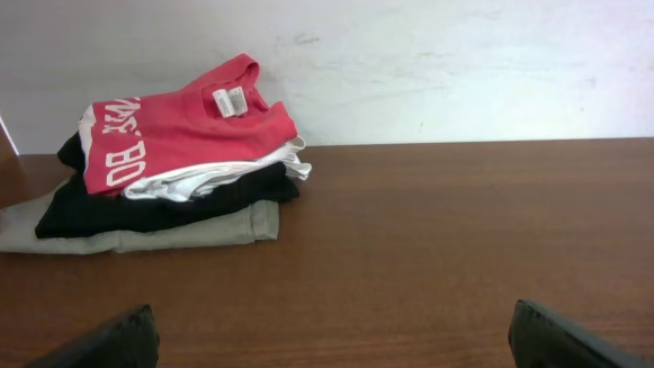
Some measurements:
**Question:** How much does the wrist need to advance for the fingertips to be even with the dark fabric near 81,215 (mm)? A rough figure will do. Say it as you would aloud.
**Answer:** Two hundred fifty-two millimetres.

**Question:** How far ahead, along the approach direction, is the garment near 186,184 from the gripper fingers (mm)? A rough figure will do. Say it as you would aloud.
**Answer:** Two hundred eighty-five millimetres.

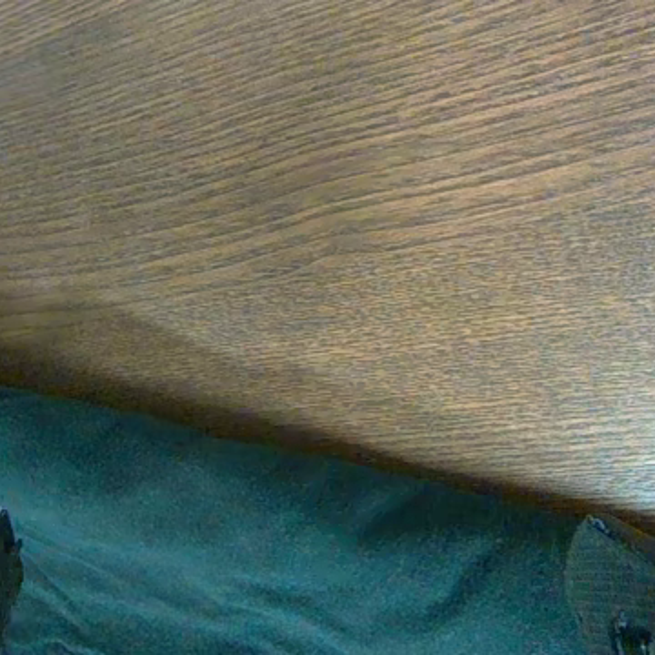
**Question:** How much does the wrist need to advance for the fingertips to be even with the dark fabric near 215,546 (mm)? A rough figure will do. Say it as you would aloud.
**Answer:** Seventy-nine millimetres.

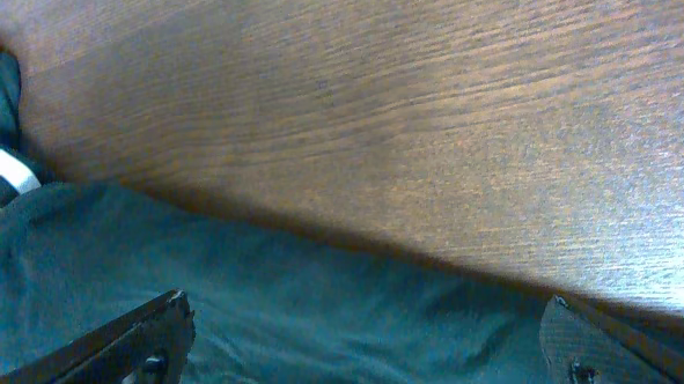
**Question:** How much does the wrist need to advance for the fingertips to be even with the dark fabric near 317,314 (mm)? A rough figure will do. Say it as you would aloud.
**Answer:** Eighty-four millimetres.

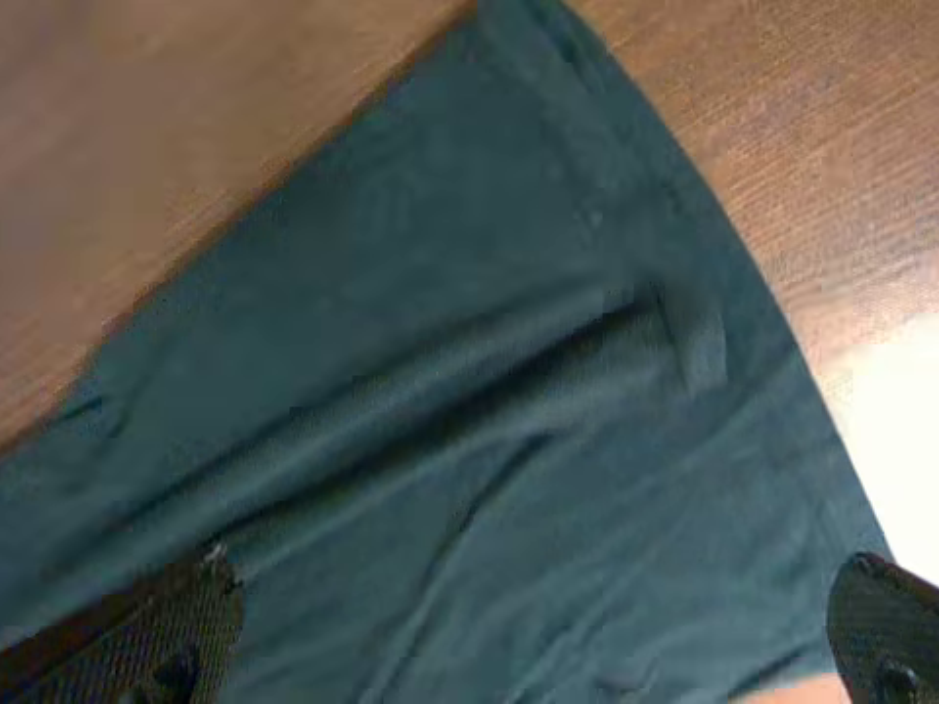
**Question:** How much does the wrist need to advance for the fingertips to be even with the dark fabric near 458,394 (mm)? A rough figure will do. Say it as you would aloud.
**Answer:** Two hundred nine millimetres.

